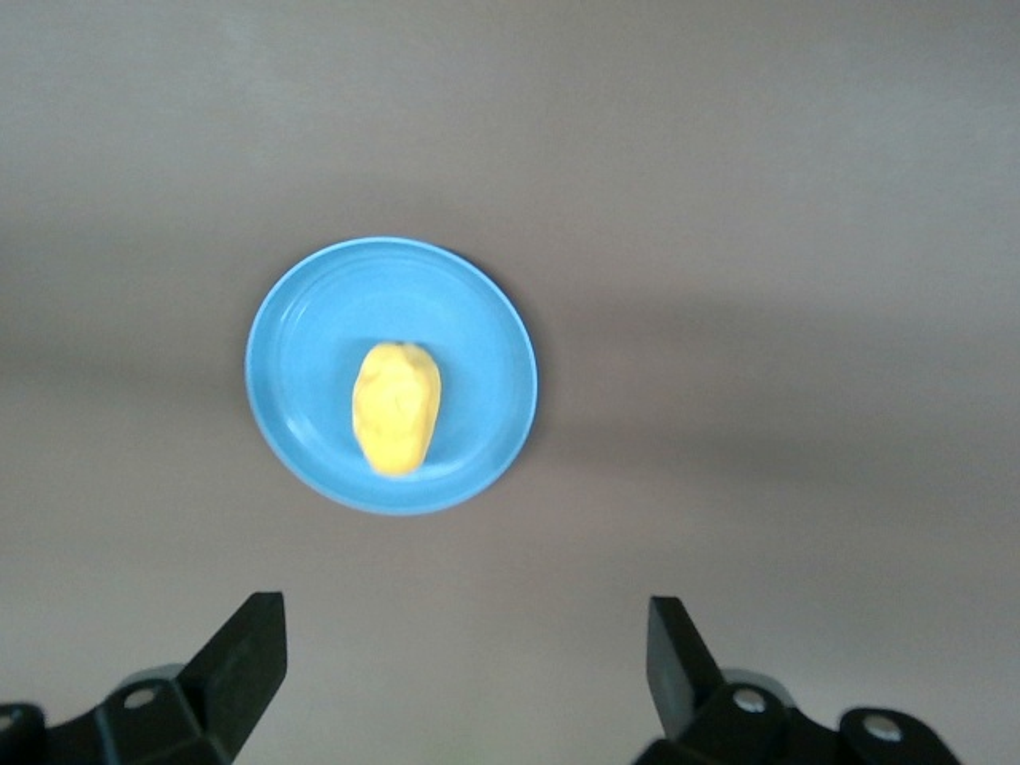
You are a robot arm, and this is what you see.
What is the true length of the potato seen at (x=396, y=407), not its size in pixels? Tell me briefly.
The longest side of the potato seen at (x=396, y=407) is approximately 8.6 centimetres.
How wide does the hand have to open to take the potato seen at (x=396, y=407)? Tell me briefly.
The potato seen at (x=396, y=407) is roughly 5.5 centimetres across.
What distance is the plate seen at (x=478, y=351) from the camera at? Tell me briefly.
The plate seen at (x=478, y=351) lies at roughly 42.3 centimetres from the camera.
